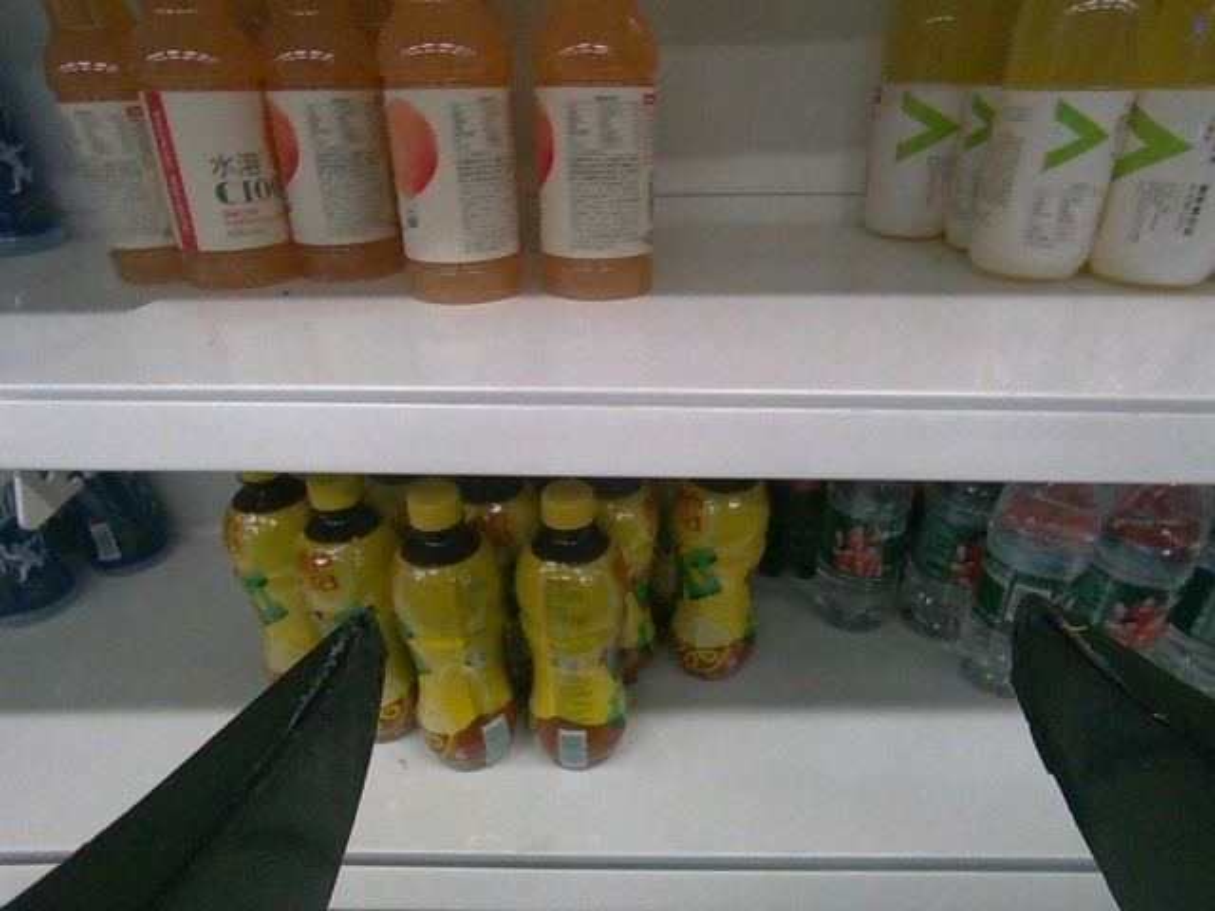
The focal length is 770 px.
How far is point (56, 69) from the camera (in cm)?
42.5
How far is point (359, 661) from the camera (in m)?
0.090
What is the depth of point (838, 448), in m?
0.304
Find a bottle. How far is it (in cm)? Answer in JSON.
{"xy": [445, 55], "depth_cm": 35.9}
